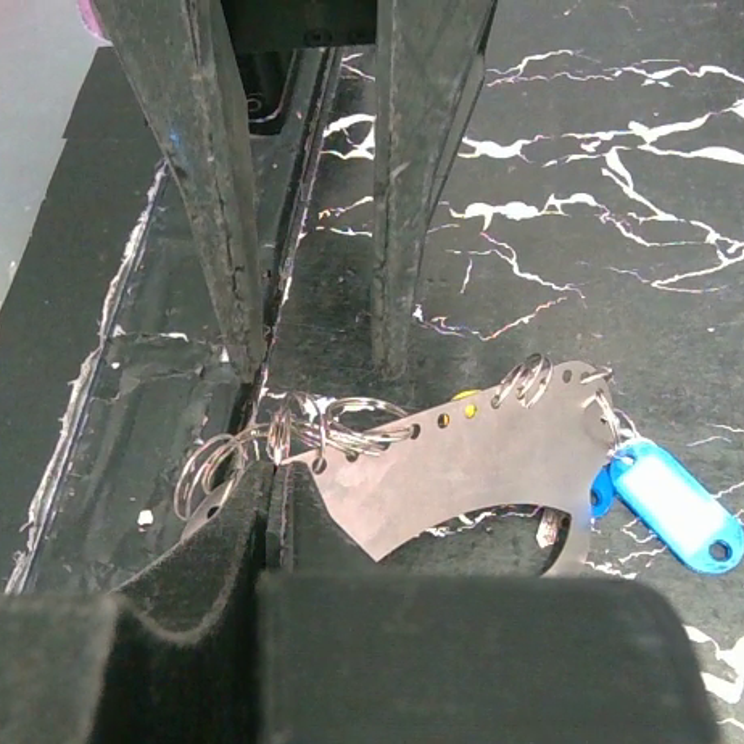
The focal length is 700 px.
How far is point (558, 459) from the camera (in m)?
0.22
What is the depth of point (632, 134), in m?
0.29
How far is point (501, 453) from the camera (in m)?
0.21
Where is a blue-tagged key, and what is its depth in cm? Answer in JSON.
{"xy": [659, 490], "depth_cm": 23.0}
